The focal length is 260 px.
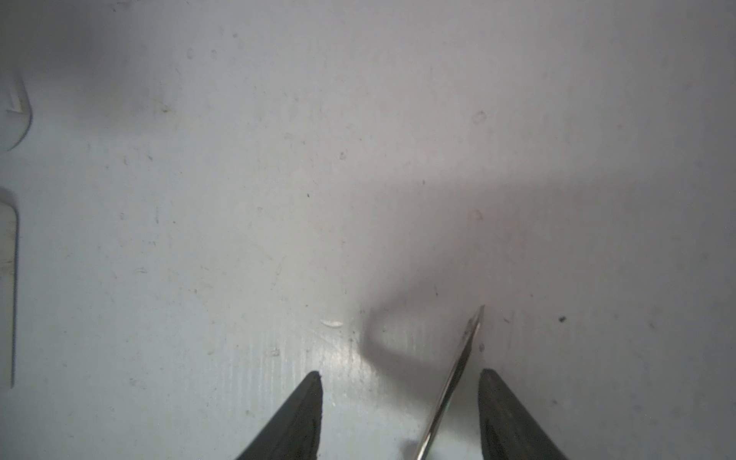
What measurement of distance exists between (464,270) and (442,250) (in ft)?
0.035

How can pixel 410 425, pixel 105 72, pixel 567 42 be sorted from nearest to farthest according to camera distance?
pixel 567 42, pixel 410 425, pixel 105 72

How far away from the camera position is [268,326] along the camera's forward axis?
0.399 feet

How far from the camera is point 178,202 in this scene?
0.134m

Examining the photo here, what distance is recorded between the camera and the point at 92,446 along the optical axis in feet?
0.566

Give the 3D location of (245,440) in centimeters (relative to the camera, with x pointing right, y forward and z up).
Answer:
(-7.7, 13.1, -9.5)

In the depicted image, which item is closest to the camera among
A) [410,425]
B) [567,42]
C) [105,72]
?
[567,42]

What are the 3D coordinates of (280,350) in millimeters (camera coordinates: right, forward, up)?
(-54, 121, -48)

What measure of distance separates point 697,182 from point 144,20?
0.241 meters

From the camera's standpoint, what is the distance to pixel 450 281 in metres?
0.095

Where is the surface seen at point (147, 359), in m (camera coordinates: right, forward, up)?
(-0.145, 0.149, -0.064)

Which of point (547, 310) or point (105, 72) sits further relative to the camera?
point (105, 72)

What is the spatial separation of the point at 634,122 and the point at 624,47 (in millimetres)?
21

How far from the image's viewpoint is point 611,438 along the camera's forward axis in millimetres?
83

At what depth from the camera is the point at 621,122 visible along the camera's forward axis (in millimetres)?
78

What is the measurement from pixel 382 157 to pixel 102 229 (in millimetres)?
183

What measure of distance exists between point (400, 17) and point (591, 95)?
70mm

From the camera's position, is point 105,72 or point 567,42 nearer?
point 567,42

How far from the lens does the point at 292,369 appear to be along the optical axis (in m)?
0.119

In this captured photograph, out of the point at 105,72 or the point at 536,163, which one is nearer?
the point at 536,163

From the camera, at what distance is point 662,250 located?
0.251 feet

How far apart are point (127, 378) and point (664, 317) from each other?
26.4 cm

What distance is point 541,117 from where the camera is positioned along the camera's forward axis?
0.084 metres
